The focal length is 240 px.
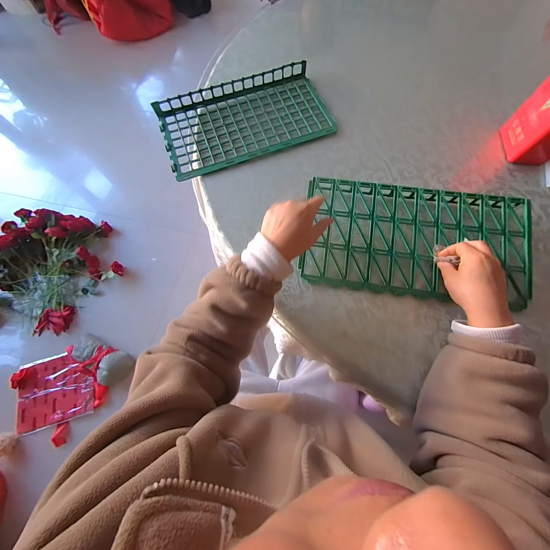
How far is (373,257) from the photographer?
417 mm

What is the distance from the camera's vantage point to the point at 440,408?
0.31 meters

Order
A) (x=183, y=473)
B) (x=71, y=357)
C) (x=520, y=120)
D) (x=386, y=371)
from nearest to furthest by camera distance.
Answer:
(x=183, y=473) → (x=386, y=371) → (x=520, y=120) → (x=71, y=357)

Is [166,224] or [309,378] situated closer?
[309,378]

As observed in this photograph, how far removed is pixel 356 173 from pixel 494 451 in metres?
0.47

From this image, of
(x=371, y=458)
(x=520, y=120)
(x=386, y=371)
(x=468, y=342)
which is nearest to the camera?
(x=371, y=458)

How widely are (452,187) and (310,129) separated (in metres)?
0.31

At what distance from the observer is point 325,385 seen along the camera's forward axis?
56.1cm

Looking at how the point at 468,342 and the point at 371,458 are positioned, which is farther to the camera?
the point at 468,342

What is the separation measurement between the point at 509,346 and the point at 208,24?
8.664 ft

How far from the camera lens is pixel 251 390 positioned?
1.796ft

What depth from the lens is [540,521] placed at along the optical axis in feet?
0.68

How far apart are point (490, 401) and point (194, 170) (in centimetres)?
60.1

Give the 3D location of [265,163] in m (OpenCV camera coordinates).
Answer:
(-0.020, -0.232, 0.499)

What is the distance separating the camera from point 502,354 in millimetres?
288

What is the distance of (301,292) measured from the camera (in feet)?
1.38

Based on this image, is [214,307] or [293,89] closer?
[214,307]

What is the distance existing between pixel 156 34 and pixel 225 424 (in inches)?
99.59

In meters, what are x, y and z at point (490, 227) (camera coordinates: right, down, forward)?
(0.373, -0.083, 0.417)

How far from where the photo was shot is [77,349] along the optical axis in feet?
3.33

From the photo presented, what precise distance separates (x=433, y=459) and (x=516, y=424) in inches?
3.95

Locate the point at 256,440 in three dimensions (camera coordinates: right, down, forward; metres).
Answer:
(-0.020, 0.172, 0.251)

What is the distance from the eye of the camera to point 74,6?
5.451ft
